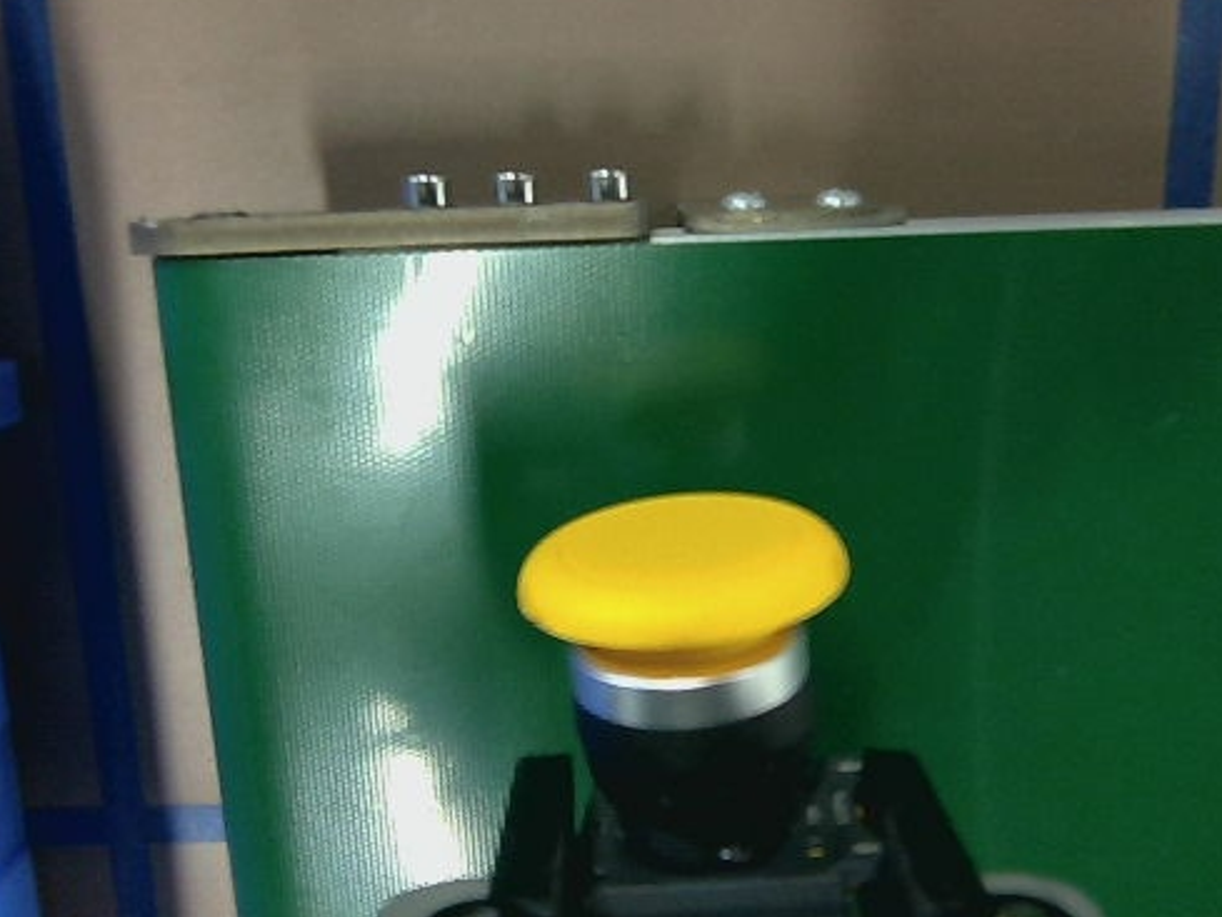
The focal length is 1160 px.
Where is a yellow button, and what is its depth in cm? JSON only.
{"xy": [683, 575], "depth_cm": 13.6}
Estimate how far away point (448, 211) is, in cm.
17.6
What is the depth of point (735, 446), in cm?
18.4
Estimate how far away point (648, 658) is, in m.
0.14
